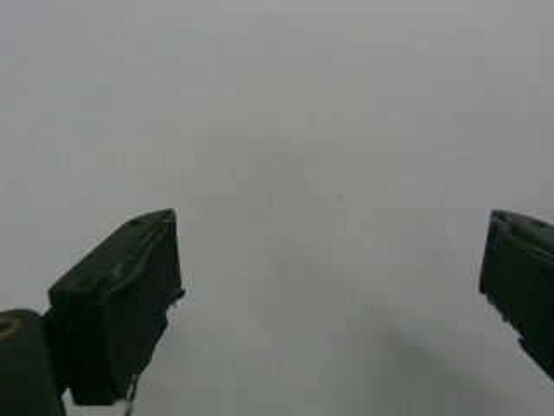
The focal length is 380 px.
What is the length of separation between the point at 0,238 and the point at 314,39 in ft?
0.586

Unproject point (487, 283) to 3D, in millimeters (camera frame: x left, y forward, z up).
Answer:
(-52, 90, -19)

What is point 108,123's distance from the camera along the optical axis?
178 mm

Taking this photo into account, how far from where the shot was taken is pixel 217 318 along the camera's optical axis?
0.424ft

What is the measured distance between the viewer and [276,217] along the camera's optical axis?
15.0 centimetres

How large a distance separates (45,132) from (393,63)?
0.579 ft

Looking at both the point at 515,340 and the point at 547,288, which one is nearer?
the point at 547,288

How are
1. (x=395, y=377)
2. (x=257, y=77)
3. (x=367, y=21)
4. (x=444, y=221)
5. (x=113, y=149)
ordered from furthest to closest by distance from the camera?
(x=367, y=21) → (x=257, y=77) → (x=113, y=149) → (x=444, y=221) → (x=395, y=377)

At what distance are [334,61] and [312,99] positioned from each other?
0.033 metres

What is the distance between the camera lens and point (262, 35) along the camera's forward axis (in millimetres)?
215

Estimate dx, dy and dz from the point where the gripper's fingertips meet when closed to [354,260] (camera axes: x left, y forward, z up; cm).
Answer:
(-1.4, 2.8, -1.3)

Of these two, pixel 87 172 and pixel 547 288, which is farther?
pixel 87 172

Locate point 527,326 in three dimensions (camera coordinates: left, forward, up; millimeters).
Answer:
(-54, 78, -26)

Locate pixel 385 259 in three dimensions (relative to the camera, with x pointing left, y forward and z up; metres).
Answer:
(-0.041, 0.140, -0.019)

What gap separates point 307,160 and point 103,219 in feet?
0.284

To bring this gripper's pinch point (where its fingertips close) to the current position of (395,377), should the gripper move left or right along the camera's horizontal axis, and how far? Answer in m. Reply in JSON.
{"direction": "right", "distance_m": 0.023}

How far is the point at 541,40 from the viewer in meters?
0.213

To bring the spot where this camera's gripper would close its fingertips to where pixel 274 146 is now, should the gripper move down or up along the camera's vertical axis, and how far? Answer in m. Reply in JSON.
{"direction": "up", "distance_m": 0.034}

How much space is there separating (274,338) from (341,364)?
0.92 inches

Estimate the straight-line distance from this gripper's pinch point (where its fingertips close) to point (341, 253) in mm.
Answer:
33

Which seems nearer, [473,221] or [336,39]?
[473,221]

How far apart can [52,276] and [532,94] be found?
235 millimetres

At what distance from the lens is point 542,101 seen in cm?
18.7

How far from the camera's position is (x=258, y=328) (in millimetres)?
127

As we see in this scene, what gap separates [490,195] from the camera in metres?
0.156

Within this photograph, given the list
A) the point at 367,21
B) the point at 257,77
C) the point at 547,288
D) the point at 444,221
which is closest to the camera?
the point at 547,288

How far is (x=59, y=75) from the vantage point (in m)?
0.198
